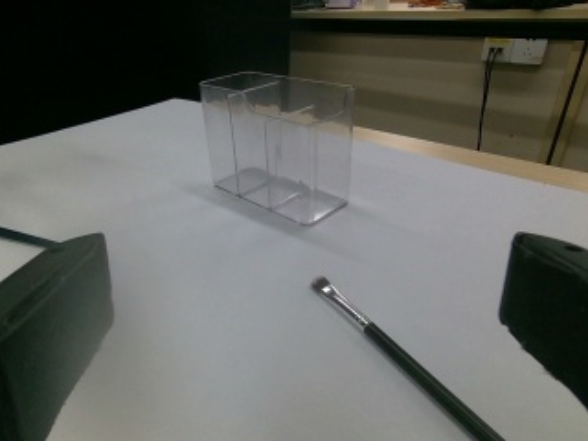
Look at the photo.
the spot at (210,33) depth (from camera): 1.22 metres
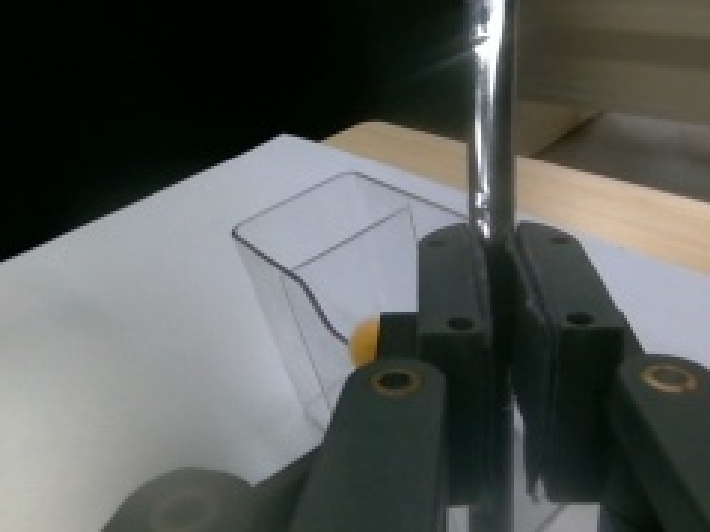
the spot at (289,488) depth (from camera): 0.06 metres
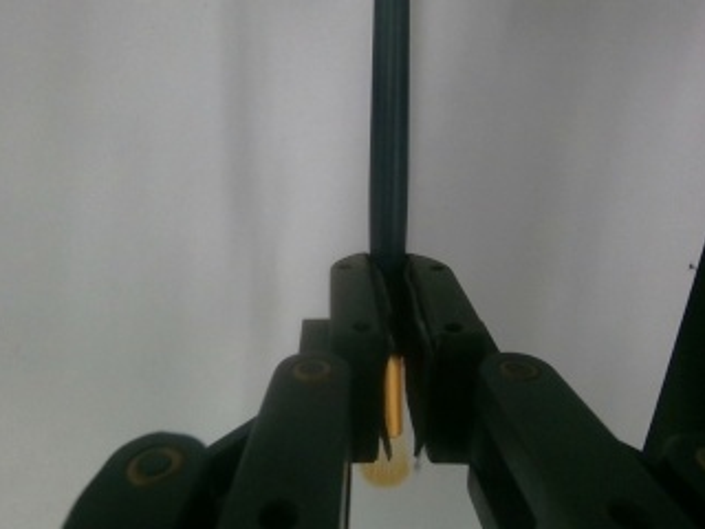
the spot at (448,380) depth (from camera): 0.07 metres
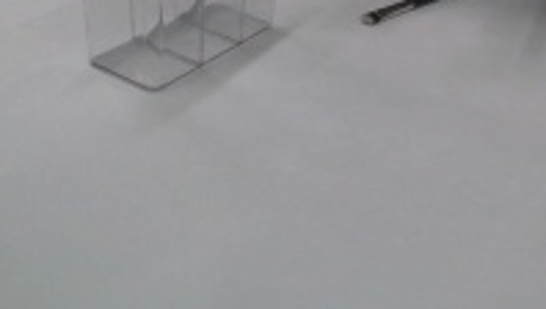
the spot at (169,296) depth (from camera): 0.22 metres
